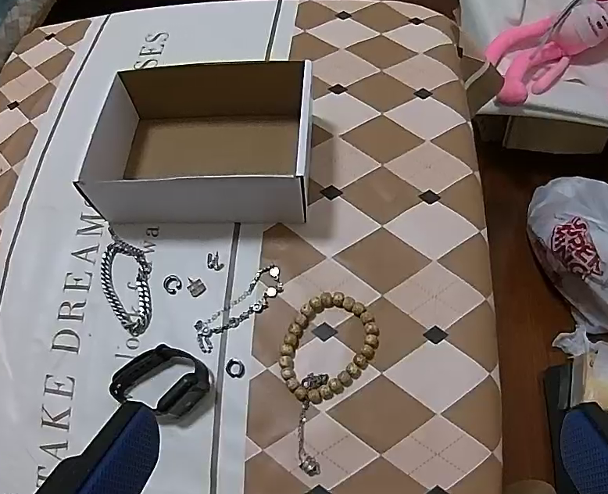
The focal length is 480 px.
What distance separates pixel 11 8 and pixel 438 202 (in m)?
0.692

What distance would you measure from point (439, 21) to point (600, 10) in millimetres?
477

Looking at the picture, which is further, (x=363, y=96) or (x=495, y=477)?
(x=363, y=96)

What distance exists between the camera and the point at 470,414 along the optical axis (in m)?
0.322

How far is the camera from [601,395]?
0.639m

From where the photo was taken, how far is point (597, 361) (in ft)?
2.141

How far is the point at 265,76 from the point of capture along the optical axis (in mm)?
400

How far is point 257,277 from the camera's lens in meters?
0.376

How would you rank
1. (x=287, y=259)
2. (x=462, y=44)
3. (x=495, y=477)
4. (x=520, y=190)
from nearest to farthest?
1. (x=495, y=477)
2. (x=287, y=259)
3. (x=462, y=44)
4. (x=520, y=190)

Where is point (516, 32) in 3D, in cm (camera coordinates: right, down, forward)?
(40.1, -42.6, 81.0)

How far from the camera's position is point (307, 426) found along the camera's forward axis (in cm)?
32.7

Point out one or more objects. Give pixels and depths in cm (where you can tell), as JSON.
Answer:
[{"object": "thick silver chain", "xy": [127, 284]}, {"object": "thin silver bracelet", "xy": [239, 304]}, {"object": "black wristband", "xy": [165, 380], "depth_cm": 34.7}, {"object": "pink plush toy", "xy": [567, 42], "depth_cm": 77.7}, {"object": "wooden bead bracelet", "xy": [330, 343]}, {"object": "small pendant chain", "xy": [309, 467]}]

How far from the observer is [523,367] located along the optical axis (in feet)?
2.470

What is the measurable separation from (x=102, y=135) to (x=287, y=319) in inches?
8.67

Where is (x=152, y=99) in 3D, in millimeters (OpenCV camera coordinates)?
(-146, -139, 427)

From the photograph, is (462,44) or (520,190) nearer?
(462,44)

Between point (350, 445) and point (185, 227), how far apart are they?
0.724ft

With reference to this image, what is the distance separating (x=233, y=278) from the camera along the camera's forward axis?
37.9 cm
